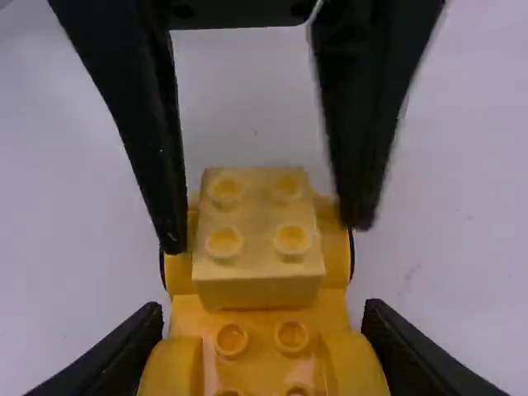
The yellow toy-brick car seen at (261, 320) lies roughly 0.6 centimeters from the fingertips.
